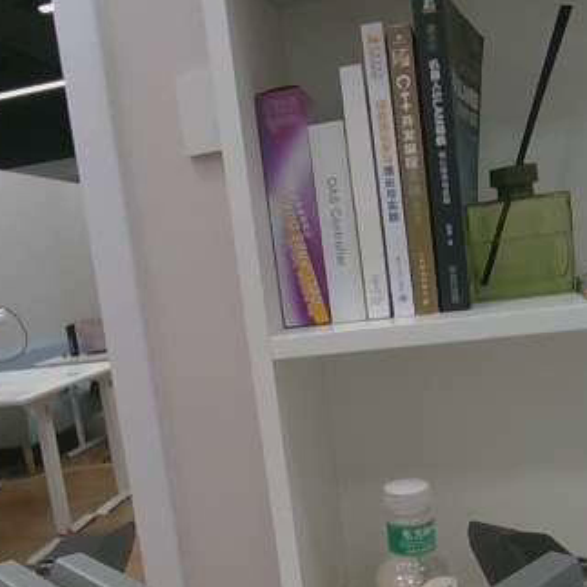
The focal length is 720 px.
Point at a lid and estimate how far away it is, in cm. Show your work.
Position in the image: (406, 497)
Edges: (384, 497), (429, 497)
Span in pixels = 429 - 384 = 45 px
Physical span: about 3.9 cm
Depth = focal length * physical span / span in pixels = 720 * 3.9 / 45 = 62.4 cm
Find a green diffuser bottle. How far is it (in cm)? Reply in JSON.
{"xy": [537, 244], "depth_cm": 63.3}
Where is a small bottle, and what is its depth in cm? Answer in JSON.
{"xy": [415, 569], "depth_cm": 60.7}
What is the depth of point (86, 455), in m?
4.938
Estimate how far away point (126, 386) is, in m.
0.882
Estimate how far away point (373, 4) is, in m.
0.742
